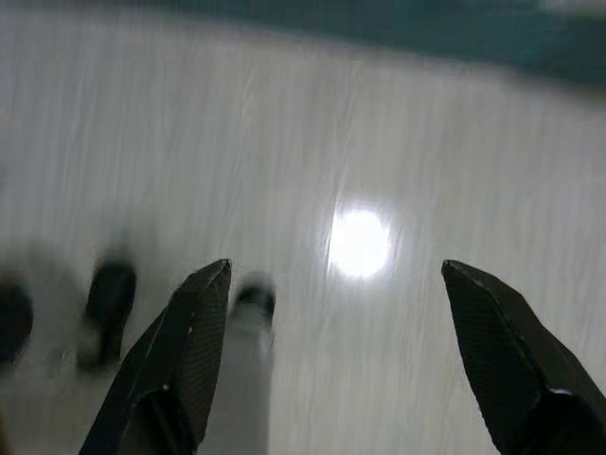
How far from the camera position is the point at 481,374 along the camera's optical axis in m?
0.09

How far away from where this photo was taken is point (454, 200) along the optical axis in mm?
695

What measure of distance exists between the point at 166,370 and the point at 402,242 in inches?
25.24

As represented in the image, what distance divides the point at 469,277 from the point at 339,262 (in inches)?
22.59

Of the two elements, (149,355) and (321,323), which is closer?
(149,355)

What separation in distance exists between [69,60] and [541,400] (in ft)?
2.65

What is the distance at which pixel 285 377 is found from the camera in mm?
649

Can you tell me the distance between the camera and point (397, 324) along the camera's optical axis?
0.67 m

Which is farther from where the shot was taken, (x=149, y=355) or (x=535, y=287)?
(x=535, y=287)

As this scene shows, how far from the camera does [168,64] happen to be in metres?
0.67

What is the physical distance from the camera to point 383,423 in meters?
0.66

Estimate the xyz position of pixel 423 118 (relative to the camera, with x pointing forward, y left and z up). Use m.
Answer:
(0.701, -0.213, 0.192)

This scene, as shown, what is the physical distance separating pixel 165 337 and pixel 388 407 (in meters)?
0.67

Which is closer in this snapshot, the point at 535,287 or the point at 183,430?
the point at 183,430

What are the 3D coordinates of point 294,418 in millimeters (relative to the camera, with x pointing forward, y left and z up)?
(646, 19, -323)

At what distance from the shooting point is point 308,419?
648mm

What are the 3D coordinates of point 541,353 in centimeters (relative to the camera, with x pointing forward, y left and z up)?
(7.1, -4.3, -2.3)

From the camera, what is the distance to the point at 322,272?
66.5 cm

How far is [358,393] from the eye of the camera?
0.66 metres

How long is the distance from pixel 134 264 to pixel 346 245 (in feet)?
1.17

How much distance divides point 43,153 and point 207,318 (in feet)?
2.34
